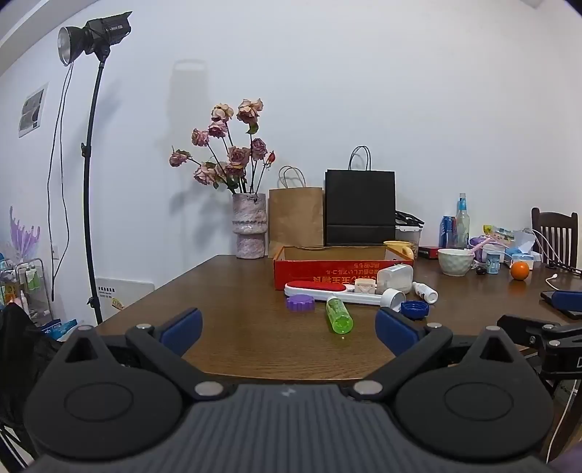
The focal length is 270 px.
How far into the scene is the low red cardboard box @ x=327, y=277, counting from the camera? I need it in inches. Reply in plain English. Close to 23.7 inches.
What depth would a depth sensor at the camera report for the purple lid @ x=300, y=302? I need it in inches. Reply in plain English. The camera is 19.6 inches from the purple lid @ x=300, y=302.
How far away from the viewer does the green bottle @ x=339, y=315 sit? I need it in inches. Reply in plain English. Approximately 15.9 inches.
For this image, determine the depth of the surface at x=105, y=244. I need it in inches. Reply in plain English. Estimated at 46.0 inches.
